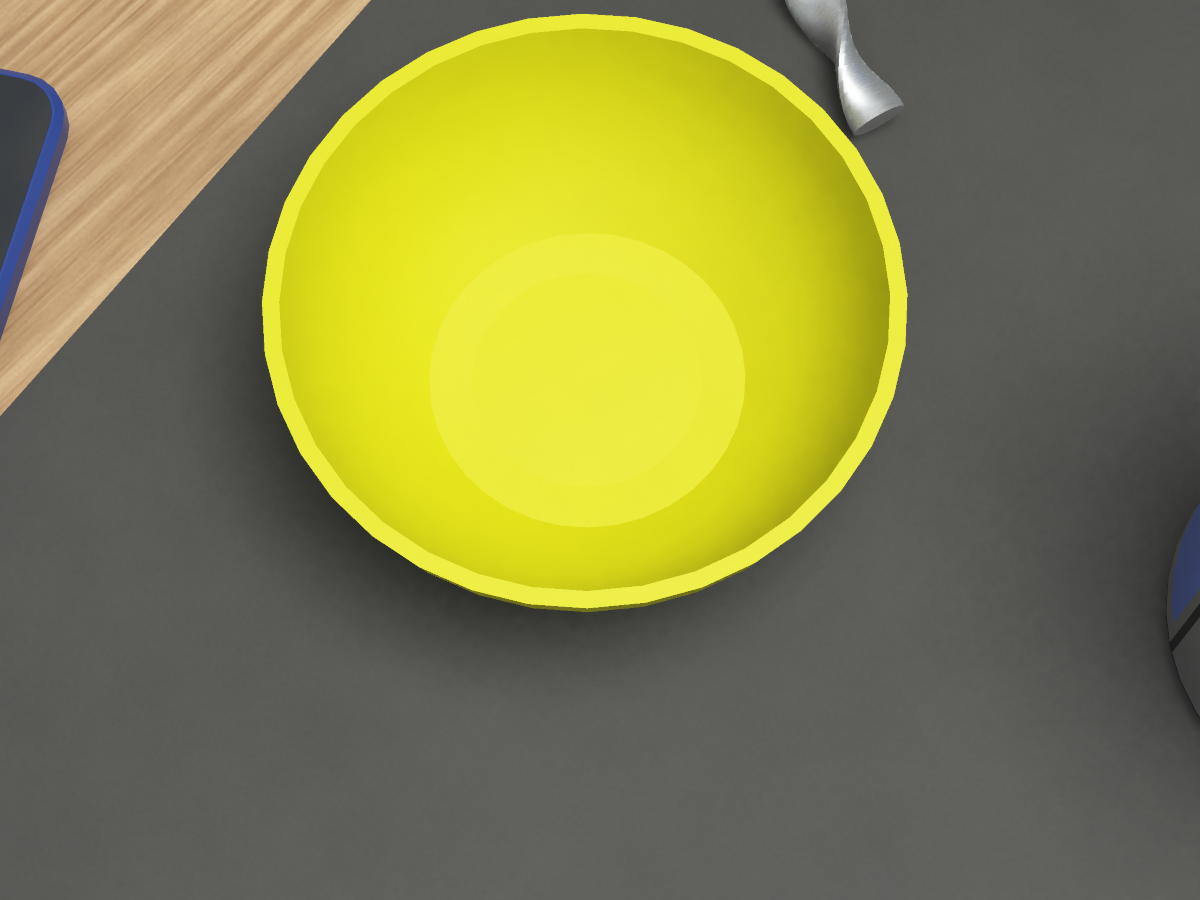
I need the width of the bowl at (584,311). 11.2 centimeters or so.
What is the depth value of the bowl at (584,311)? Approximately 47.6 centimeters.
